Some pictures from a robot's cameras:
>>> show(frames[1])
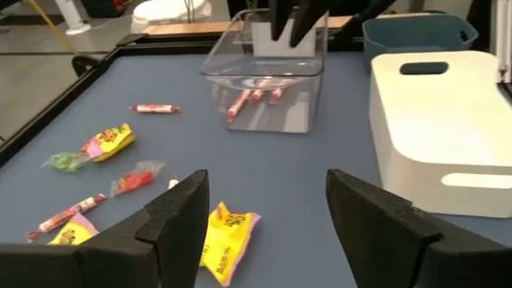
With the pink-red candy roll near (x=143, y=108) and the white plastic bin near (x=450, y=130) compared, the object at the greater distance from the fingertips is the pink-red candy roll.
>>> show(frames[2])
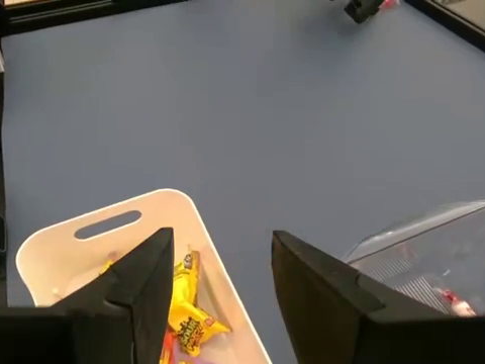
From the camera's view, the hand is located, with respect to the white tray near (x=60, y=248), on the right.
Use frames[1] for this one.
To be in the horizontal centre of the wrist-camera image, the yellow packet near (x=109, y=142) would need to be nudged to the right.
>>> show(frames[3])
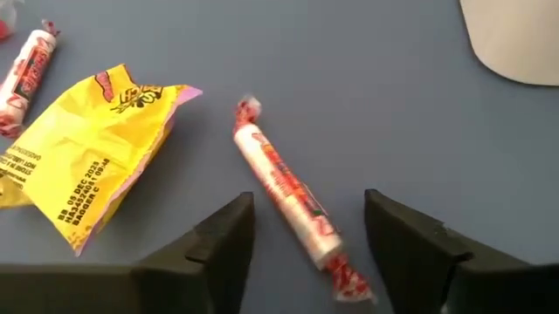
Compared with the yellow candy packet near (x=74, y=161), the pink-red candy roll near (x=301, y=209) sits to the right in the photo.
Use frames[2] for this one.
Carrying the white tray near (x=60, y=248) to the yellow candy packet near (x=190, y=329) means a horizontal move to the right in the frame.
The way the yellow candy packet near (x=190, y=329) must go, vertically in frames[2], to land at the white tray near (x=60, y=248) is up.
